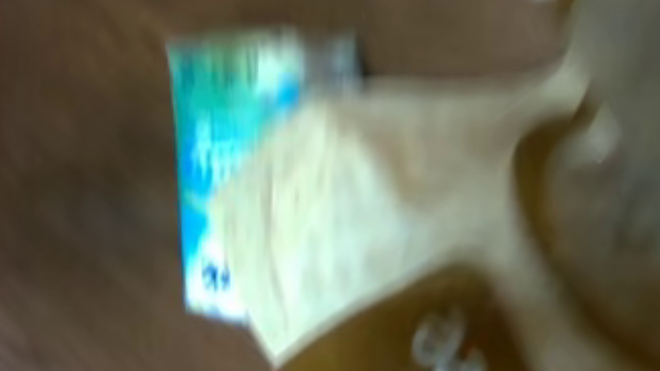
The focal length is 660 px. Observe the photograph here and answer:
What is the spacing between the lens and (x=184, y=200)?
0.618ft

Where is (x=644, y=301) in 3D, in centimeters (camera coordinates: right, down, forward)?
(6.6, 2.4, 12.9)

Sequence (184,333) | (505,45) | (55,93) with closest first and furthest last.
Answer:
(505,45) → (184,333) → (55,93)

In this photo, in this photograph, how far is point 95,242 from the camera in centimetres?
26.9

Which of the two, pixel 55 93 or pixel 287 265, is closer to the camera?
pixel 287 265

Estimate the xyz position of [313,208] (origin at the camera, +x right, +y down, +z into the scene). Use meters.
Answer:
(-0.003, 0.005, 0.131)

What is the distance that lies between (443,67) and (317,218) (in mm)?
57

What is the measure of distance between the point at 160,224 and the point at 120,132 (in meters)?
0.039

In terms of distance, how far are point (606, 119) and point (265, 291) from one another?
8.3cm

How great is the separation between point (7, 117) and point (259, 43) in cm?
18.5

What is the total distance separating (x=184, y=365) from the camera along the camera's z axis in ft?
0.794

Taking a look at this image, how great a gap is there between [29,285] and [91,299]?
0.047 meters

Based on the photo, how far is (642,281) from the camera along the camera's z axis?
13.0cm

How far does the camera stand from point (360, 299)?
4.78 inches

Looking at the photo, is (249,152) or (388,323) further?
(249,152)

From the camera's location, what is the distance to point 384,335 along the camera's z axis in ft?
0.385

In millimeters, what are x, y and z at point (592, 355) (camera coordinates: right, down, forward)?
(42, 27, 100)

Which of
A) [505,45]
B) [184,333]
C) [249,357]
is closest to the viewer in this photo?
[505,45]

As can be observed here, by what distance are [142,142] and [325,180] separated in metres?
0.132

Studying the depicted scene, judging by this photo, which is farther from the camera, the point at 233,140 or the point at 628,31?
the point at 233,140

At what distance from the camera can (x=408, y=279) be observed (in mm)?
114

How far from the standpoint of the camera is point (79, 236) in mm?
276

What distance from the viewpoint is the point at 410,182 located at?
0.393 ft
